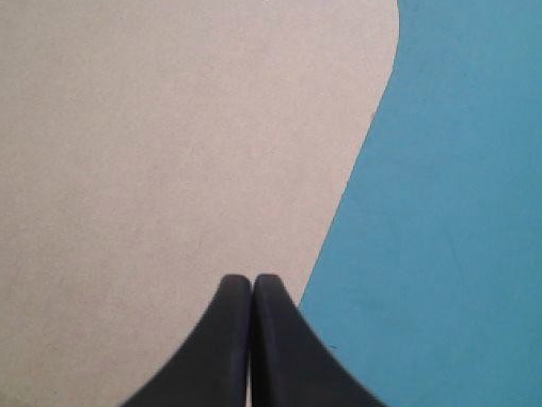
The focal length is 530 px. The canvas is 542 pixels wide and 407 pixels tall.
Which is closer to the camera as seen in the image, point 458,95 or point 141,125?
point 141,125

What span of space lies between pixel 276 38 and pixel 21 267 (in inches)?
8.20

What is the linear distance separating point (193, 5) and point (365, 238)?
0.184 metres

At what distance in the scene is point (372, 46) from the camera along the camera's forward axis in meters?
0.367

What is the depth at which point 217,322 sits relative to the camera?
0.096 meters

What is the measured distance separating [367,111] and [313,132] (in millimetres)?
44

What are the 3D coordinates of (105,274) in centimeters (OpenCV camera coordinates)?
(-8.9, 3.8, 28.2)

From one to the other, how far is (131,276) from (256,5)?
19.3cm

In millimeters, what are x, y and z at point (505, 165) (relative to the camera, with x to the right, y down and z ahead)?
(163, -27, 379)

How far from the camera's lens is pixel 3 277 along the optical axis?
0.874 ft

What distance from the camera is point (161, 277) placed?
0.953 ft

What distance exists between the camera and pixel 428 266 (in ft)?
1.125

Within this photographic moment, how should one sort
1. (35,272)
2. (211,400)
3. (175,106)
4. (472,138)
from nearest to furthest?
(211,400) → (35,272) → (175,106) → (472,138)

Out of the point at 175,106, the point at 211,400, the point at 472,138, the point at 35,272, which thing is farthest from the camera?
the point at 472,138

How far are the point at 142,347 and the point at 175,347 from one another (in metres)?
0.017

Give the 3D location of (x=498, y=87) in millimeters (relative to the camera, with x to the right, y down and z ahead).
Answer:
(166, -85, 393)

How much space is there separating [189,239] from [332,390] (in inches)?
9.02

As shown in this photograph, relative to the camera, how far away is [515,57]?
1.324 feet

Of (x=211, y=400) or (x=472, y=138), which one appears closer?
(x=211, y=400)

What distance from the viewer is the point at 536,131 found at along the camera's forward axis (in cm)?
39.3

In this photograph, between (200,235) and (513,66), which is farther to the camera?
(513,66)

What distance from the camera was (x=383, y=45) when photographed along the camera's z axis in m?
0.370

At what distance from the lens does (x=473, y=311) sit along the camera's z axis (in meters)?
0.346
